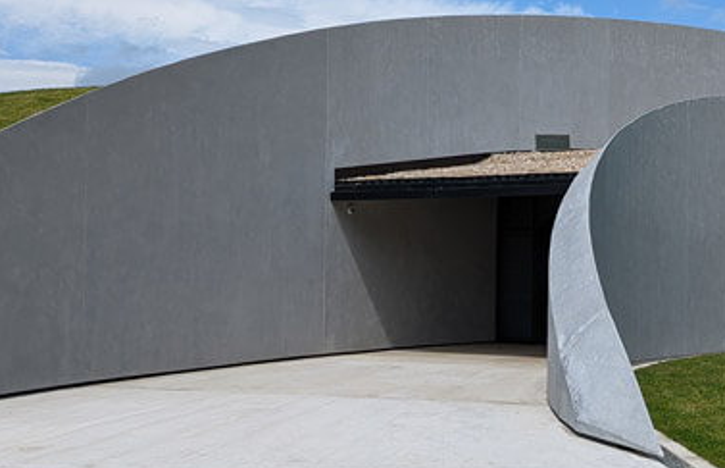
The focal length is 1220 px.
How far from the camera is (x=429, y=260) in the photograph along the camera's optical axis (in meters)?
23.9

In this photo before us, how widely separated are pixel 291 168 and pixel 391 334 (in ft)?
14.4

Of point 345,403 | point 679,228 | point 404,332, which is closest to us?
point 345,403

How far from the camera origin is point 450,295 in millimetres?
24617

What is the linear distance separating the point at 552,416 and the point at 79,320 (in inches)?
265

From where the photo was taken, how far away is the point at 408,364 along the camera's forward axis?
769 inches

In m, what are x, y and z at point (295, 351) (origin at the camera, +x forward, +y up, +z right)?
(20.37, -1.95, -1.11)

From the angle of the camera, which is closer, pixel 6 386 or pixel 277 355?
pixel 6 386

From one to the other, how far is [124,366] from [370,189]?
5590 millimetres

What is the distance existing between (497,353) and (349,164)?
4.38m

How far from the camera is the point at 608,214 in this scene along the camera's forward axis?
633 inches

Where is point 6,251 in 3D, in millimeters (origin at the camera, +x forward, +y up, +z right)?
(15028, -210, -4268)

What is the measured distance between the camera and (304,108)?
20.4 m

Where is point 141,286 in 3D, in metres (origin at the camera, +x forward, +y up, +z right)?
(17.29, -0.73, -3.07)

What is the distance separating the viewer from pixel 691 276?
18.6 m

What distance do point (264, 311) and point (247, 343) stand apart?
0.63 m

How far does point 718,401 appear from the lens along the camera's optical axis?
13.2 meters

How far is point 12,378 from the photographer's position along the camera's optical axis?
49.8 feet

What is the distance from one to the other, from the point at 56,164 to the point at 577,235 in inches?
264

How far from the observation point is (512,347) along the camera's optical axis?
2368 centimetres

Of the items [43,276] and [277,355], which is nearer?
[43,276]

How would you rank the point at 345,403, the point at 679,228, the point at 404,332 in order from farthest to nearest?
the point at 404,332
the point at 679,228
the point at 345,403

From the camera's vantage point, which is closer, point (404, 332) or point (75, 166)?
point (75, 166)
